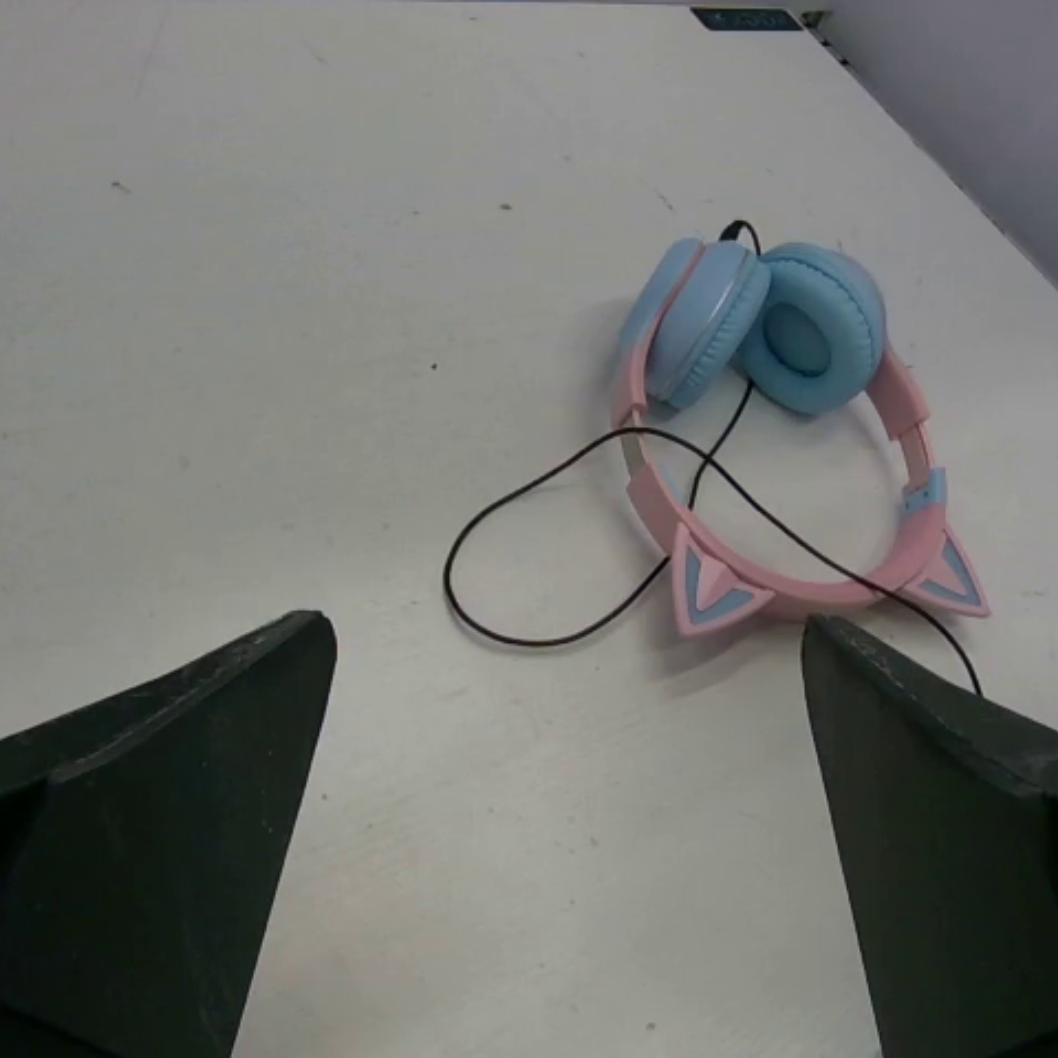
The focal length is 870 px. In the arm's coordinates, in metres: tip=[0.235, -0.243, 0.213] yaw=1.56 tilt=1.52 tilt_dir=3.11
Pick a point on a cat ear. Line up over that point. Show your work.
Cat ear: at (715, 600)
Where the gripper would land: (413, 902)
Offset right in the picture ≈ 0.108 m
Offset up in the picture ≈ 0.121 m
Picture right, in the arm's axes = (cos(yaw), sin(yaw)) = (cos(1.56), sin(1.56)) = (0.011, 1.000)
Picture up, in the arm's axes = (-sin(yaw), cos(yaw)) = (-1.000, 0.011)
Move = offset right * picture right + offset up * picture up = 0.108 * (0.011, 1.000) + 0.121 * (-1.000, 0.011) = (-0.120, 0.109) m
Target = tip + move = (0.235, -0.243) + (-0.120, 0.109) = (0.115, -0.134) m
Distance to move = sqrt((-0.120)^2 + 0.109^2) = 0.162 m
Lined up already (within 0.02 m)? 0.162 >= 0.02, so no
